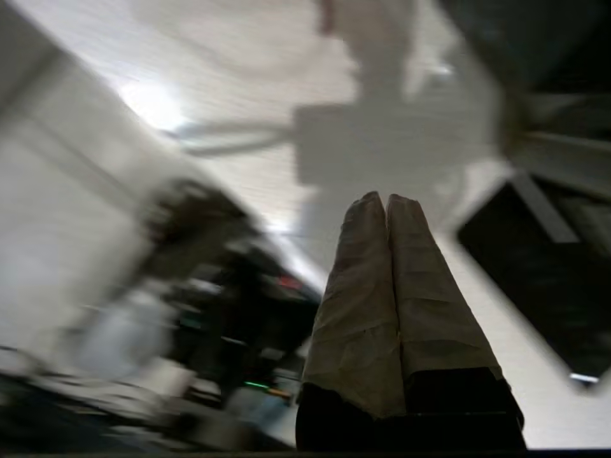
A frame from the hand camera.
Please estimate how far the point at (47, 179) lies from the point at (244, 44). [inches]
approximately 36.2 inches
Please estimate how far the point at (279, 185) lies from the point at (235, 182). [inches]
approximately 1.3 inches
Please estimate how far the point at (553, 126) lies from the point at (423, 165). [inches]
approximately 3.9 inches
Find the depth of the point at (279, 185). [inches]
approximately 12.6 inches
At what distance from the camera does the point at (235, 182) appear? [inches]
approximately 12.5 inches
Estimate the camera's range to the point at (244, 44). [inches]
approximately 11.3 inches
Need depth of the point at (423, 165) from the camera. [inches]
approximately 13.2 inches
